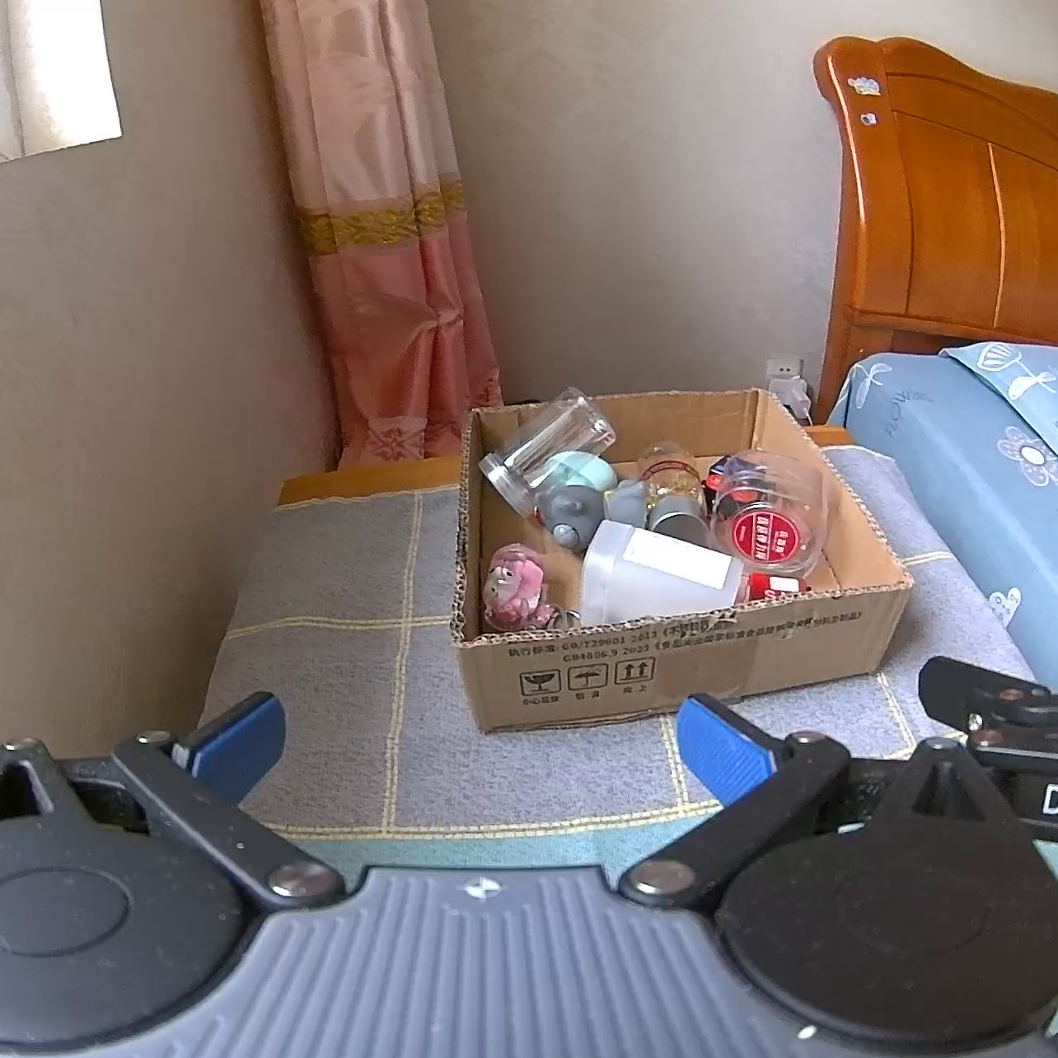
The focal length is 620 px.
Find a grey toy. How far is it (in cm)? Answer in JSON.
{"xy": [568, 507], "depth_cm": 38.1}
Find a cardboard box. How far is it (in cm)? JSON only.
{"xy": [637, 667], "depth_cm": 29.3}
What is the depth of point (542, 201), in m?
0.95
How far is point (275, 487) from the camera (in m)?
0.67
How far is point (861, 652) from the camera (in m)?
0.30
